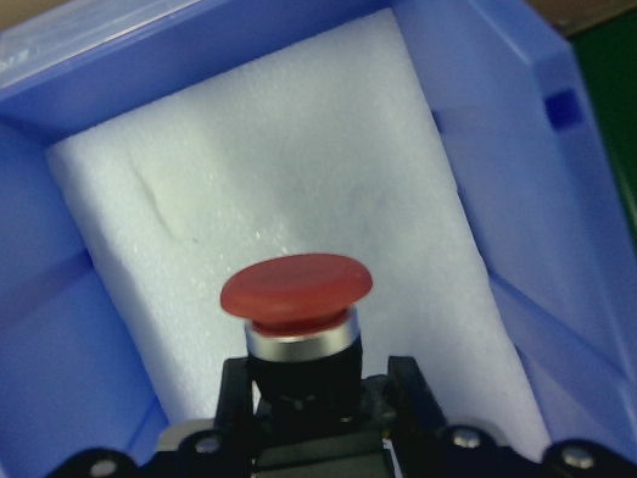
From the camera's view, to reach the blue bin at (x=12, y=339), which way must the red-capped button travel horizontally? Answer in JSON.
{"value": "left"}
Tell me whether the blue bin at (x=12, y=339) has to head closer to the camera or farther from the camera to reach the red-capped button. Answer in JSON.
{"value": "closer"}
